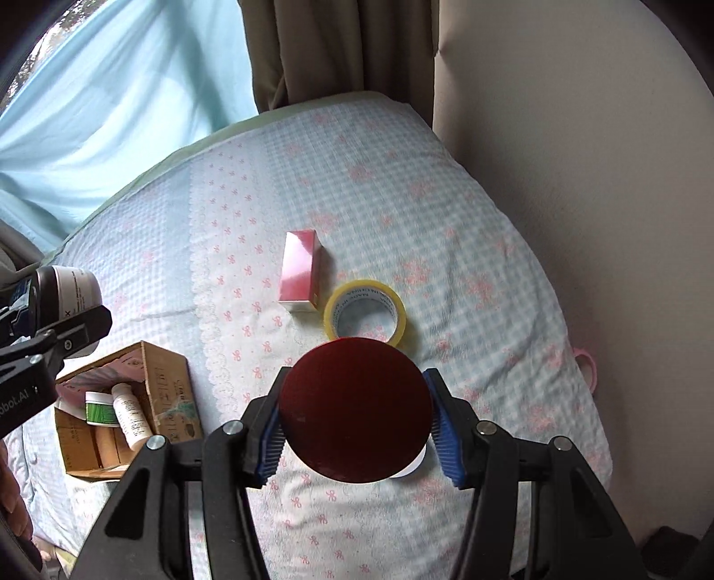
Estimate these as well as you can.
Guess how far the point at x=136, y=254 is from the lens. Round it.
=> 42 centimetres
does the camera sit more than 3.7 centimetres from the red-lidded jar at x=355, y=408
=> yes
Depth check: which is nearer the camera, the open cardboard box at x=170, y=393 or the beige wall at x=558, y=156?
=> the open cardboard box
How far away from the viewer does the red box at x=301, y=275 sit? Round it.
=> 34 centimetres
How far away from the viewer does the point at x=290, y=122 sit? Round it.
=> 50 centimetres
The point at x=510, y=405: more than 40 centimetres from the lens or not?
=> no
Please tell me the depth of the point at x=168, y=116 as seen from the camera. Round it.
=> 55 centimetres
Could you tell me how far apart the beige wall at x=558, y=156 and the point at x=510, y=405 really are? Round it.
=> 44 centimetres
